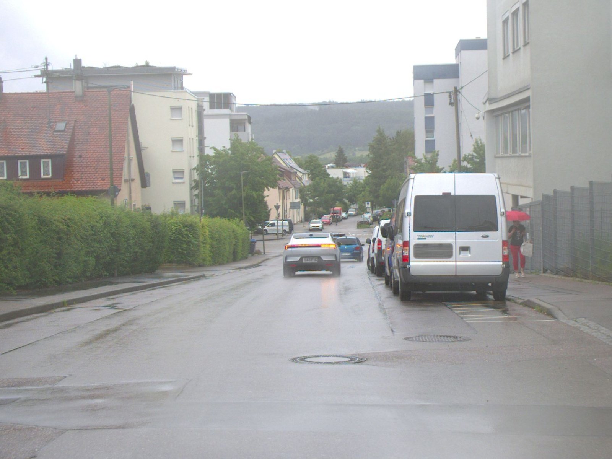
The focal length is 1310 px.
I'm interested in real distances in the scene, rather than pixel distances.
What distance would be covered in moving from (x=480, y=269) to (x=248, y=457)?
50.3 ft

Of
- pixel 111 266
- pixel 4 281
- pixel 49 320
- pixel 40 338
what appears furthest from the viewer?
pixel 111 266

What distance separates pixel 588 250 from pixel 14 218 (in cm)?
1324

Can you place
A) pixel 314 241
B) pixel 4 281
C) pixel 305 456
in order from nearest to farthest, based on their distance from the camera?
pixel 305 456
pixel 4 281
pixel 314 241

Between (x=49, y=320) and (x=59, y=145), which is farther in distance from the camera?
(x=59, y=145)

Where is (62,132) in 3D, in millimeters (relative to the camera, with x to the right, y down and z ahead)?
(-12669, -4995, 68395)

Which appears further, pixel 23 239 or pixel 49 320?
pixel 23 239

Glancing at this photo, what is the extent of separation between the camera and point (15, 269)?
2823cm

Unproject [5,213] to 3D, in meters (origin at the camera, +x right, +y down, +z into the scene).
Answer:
(-6.43, -0.34, 28.09)

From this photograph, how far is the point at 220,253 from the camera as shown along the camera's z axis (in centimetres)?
6814

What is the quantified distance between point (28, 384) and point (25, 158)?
184 feet

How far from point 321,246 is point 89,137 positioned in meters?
27.5

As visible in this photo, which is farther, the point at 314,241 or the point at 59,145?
the point at 59,145

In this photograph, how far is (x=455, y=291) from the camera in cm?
2384

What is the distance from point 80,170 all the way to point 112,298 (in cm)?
3872

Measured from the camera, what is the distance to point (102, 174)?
67.0 metres

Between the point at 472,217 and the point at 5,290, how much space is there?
10912 millimetres

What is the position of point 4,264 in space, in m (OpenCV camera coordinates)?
(-6.47, 0.74, 28.16)

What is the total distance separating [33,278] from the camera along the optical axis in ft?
96.6

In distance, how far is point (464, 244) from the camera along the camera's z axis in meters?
23.1

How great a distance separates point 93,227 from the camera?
35863 mm

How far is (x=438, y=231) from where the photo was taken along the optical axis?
2306 centimetres

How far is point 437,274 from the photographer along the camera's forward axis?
75.6 feet
